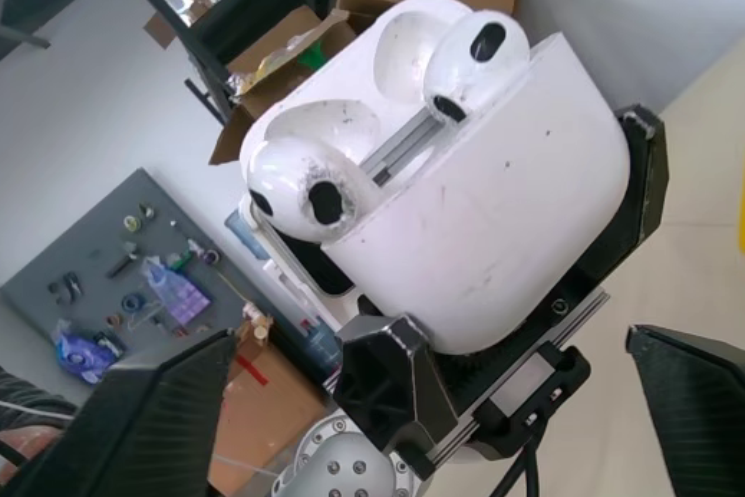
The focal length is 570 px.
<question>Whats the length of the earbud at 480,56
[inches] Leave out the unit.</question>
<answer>0.7</answer>
